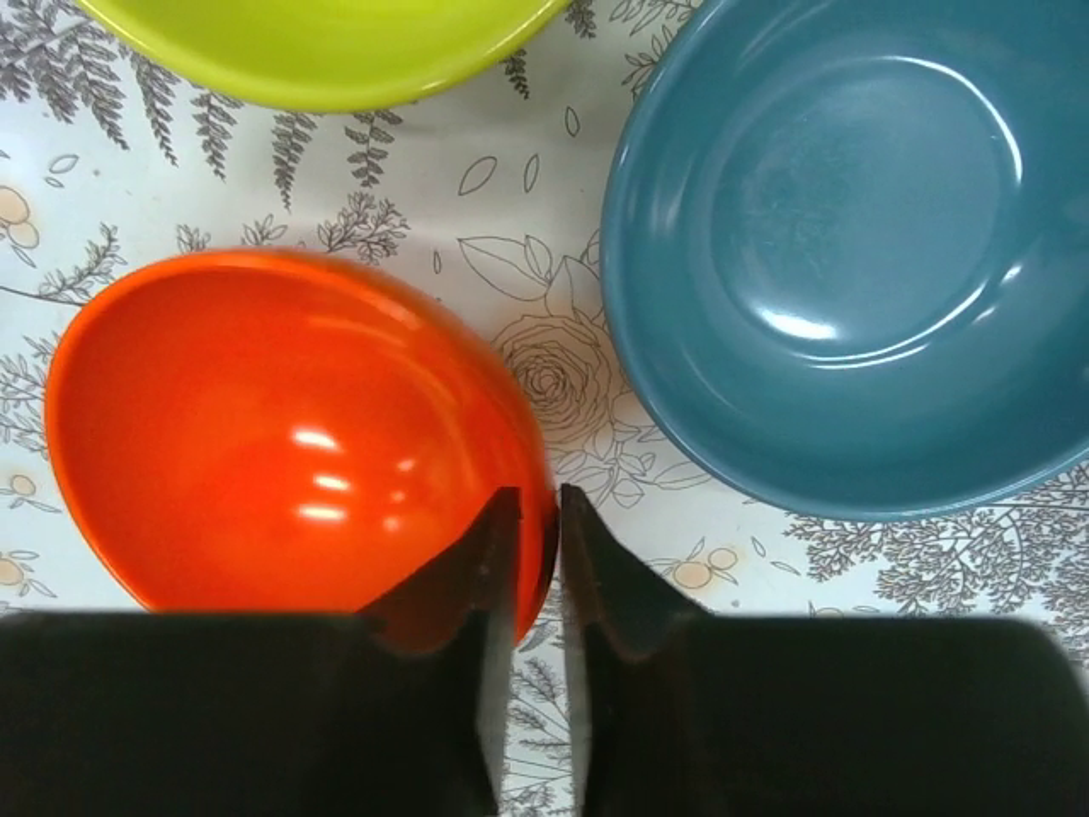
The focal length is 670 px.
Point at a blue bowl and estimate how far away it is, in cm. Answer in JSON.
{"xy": [844, 234], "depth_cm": 15.4}
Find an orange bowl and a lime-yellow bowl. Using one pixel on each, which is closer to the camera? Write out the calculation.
Orange bowl: at (278, 426), depth ≈ 16.9 cm
Lime-yellow bowl: at (315, 55), depth ≈ 11.3 cm
Compare the depths: 11.3 < 16.9
Closer: lime-yellow bowl
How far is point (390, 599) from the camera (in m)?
0.085
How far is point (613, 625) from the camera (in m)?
0.073
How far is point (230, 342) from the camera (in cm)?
15.2
